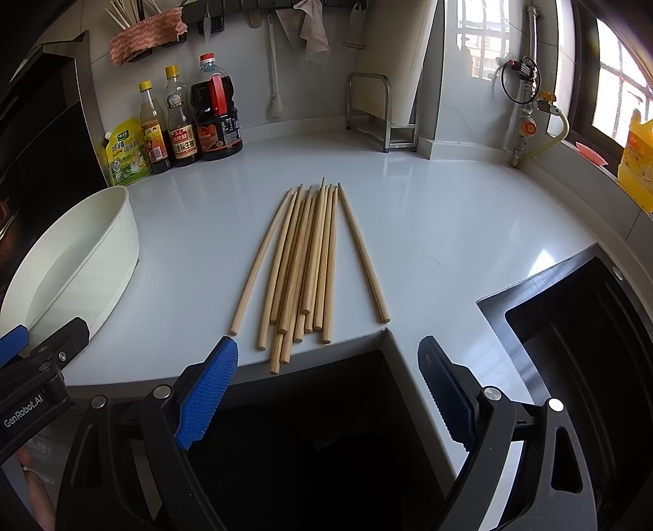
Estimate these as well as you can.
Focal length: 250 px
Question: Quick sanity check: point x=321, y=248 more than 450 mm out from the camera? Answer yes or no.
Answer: No

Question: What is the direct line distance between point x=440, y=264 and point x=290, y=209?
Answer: Close to 190 mm.

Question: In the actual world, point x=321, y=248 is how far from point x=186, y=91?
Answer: 508 mm or so.

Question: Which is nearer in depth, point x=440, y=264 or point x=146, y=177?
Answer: Going with point x=440, y=264.

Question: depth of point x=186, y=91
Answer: That's 374 mm.

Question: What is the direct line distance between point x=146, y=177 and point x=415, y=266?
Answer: It comes to 649 mm.

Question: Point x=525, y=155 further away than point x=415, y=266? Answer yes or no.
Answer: Yes

